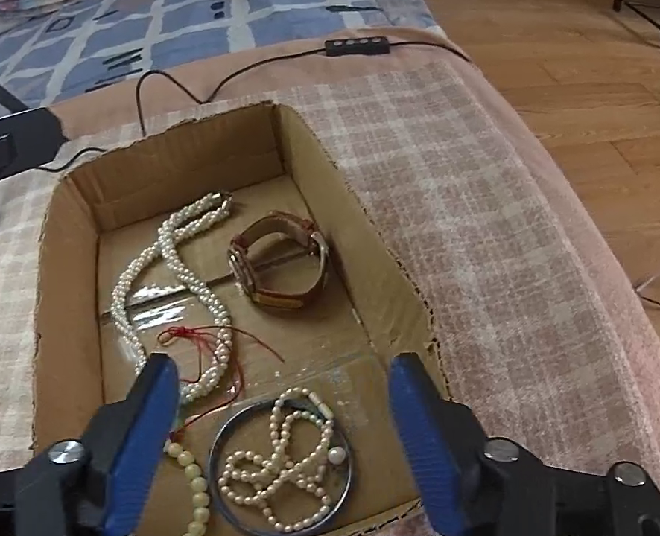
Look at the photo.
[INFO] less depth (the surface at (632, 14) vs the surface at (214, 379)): the surface at (214, 379)
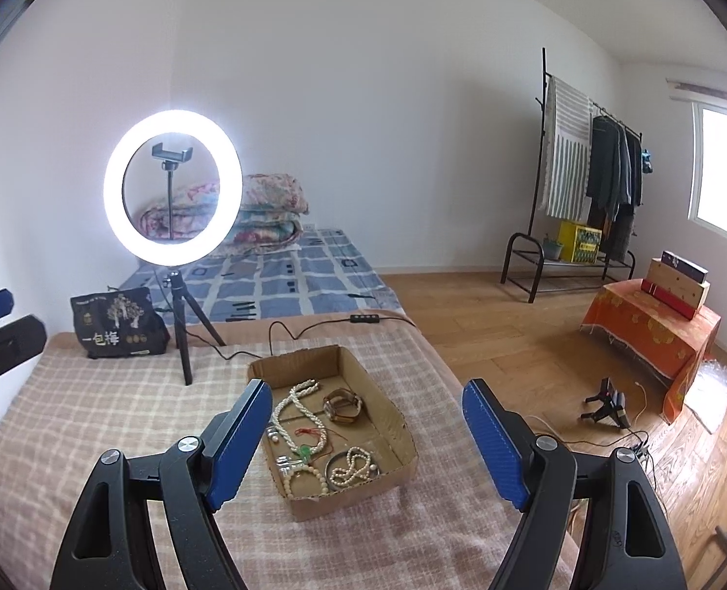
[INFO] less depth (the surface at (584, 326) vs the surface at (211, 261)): the surface at (211, 261)
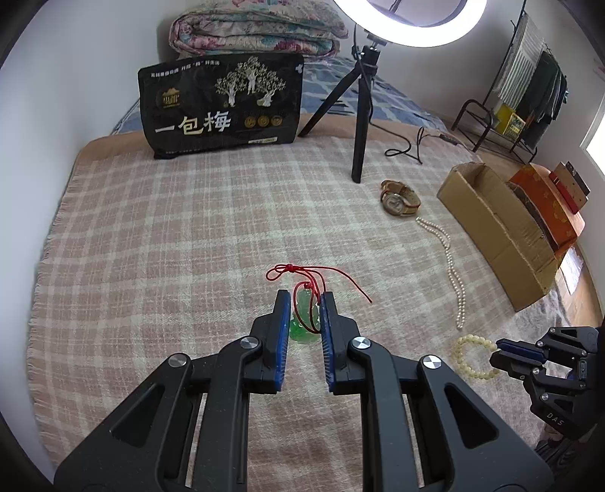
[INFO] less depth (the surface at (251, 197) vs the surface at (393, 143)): the surface at (251, 197)
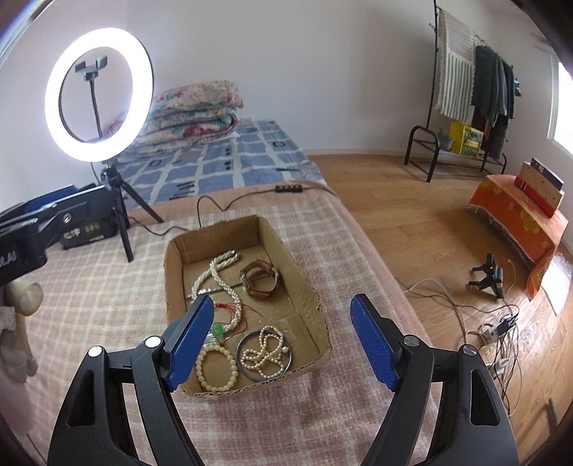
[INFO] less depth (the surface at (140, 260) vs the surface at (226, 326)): the surface at (226, 326)
